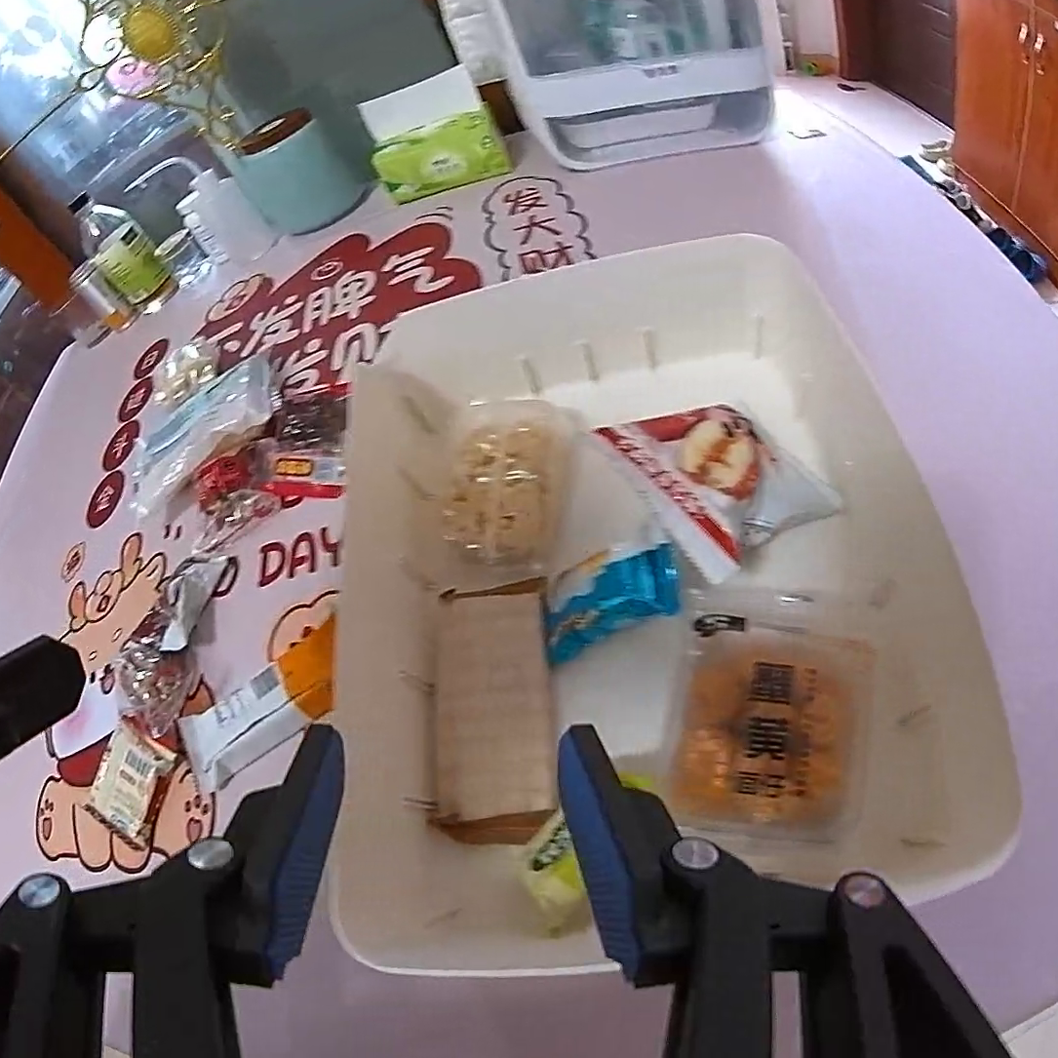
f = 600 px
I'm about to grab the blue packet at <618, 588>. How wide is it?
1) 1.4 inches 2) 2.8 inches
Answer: 1) 1.4 inches
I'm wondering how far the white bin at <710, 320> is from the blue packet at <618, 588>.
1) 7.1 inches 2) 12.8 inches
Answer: 1) 7.1 inches
